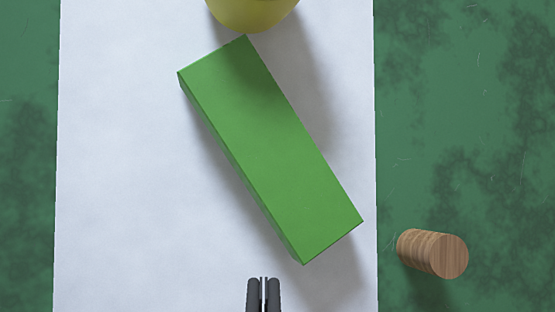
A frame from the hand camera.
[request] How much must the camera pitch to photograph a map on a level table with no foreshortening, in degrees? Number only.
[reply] 13
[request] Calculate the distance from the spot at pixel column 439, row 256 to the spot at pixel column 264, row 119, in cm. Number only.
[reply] 15.5
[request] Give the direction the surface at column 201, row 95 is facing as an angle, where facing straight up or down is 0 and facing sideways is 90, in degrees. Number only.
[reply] 0
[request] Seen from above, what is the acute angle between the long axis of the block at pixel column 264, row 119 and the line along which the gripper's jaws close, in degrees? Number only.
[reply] 56
